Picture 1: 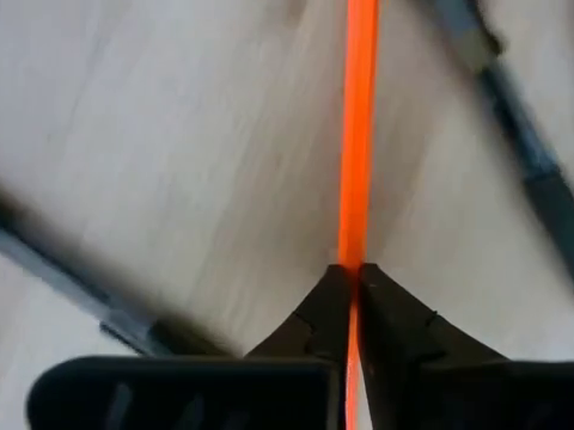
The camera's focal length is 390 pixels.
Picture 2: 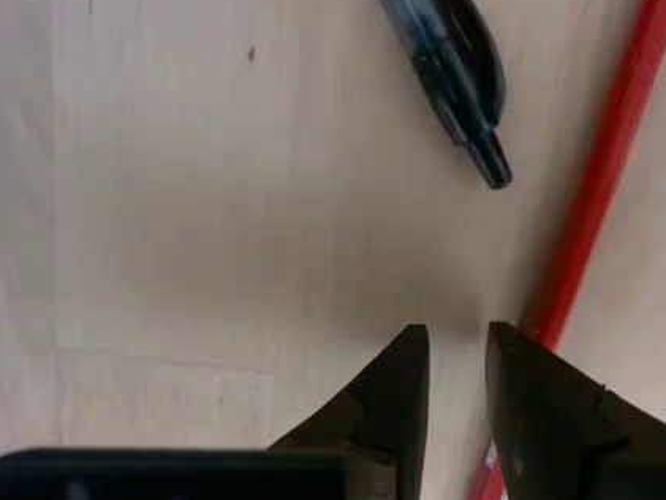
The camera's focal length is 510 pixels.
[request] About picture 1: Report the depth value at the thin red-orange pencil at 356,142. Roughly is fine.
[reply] 0.10 meters
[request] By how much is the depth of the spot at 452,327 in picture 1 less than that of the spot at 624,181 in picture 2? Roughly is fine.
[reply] 0.03 meters
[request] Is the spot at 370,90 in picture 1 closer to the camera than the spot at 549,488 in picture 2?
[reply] No
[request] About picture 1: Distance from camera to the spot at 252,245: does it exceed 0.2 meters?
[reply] No
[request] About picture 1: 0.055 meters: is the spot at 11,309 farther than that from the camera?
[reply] Yes
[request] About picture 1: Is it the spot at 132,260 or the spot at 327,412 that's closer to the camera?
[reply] The spot at 327,412
